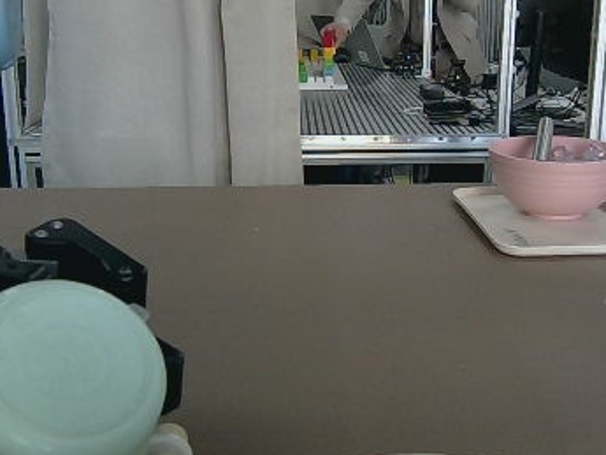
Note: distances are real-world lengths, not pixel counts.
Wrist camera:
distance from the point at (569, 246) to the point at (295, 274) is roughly 355 mm
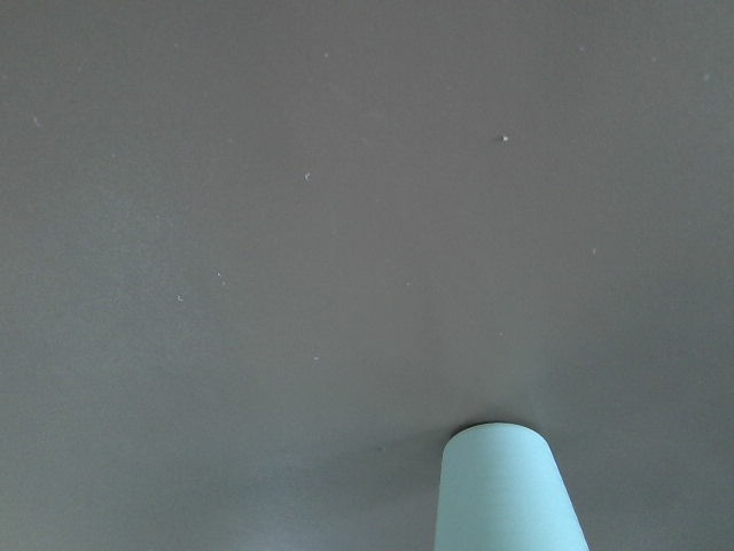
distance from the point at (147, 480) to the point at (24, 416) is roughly 85 mm
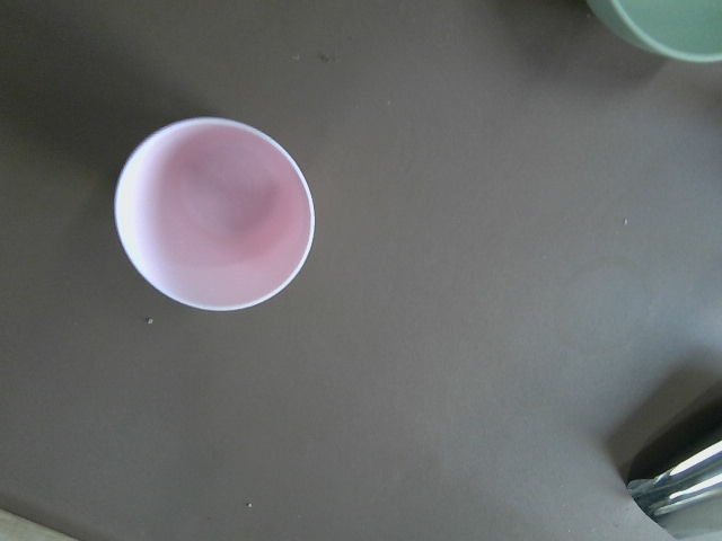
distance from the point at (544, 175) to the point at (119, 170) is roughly 239 mm
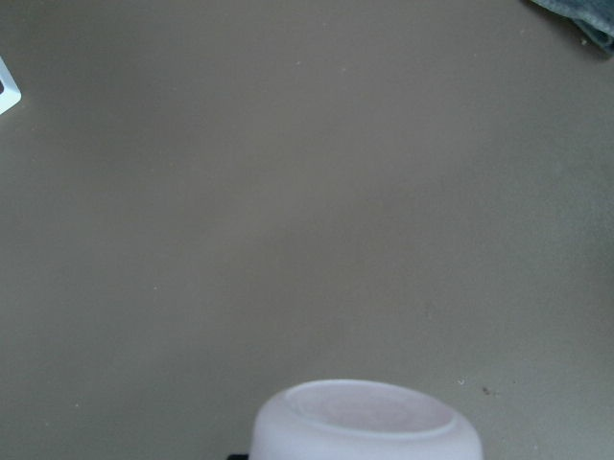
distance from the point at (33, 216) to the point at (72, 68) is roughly 105 mm
